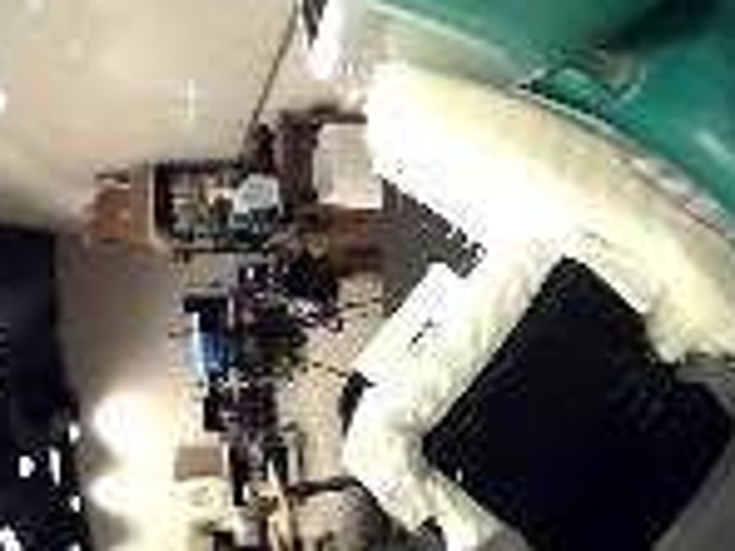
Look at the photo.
Query: Of the surface at <216, 389> and the surface at <17, 206>, which sits deeper in the scene?
Result: the surface at <216, 389>
Query: Looking at this photo, what's the depth of the surface at <42, 518>? Roughly is fine.
Result: 3.4 m
Query: At what distance from the camera does the surface at <37, 325> appear? Roughly is fine.
Result: 4.1 m
Query: For this image, determine the depth of the surface at <211, 523>. Roughly is fine.
Result: 4.9 m
Query: At what distance from the camera does the surface at <196, 275> appear? Roughly is fine.
Result: 5.2 m
Query: The surface at <161, 374> is how far from the camera? Roughly is fine.
Result: 5.0 m
Query: how far away is the surface at <216, 389> from the surface at <42, 518>
Roughly is fine.
Result: 3.3 m
